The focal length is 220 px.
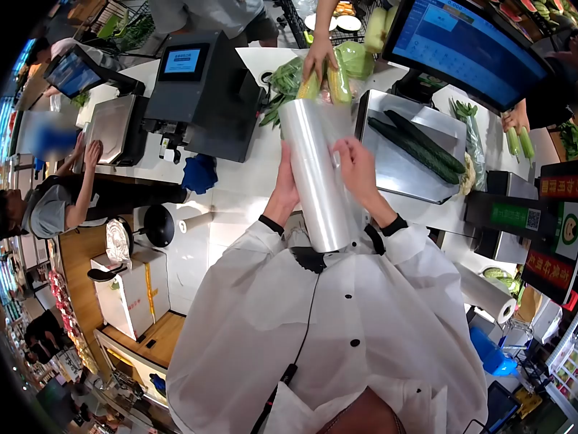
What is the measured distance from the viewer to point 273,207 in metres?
0.476

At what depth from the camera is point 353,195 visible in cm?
39.5

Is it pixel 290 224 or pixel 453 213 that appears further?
pixel 453 213

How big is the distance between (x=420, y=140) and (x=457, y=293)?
0.418 m

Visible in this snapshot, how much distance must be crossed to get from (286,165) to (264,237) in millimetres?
150

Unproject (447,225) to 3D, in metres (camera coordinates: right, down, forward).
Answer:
(0.622, 0.030, 0.714)

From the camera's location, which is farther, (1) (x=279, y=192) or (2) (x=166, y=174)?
(2) (x=166, y=174)

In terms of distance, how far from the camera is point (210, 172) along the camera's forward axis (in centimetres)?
76.7

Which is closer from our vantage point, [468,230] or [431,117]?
[431,117]

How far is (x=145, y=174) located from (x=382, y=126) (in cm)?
94.4

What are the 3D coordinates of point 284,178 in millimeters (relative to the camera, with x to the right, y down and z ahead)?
(-11, -78, 451)

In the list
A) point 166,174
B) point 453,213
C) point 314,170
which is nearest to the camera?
point 314,170

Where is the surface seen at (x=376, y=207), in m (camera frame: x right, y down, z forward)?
(0.160, -0.018, 0.383)

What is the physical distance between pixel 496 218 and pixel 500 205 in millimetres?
51

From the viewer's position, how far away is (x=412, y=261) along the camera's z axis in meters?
0.366

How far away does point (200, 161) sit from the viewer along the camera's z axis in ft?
2.485

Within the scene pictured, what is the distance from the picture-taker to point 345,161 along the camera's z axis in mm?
394

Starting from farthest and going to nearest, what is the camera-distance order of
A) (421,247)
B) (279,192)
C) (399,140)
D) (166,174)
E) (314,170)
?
(166,174) → (399,140) → (279,192) → (314,170) → (421,247)

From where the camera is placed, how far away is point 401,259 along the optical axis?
1.213 ft

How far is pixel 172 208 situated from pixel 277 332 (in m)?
1.698

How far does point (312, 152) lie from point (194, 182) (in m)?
0.542

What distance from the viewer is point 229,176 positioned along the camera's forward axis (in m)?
0.815

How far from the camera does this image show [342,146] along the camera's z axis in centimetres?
39.4
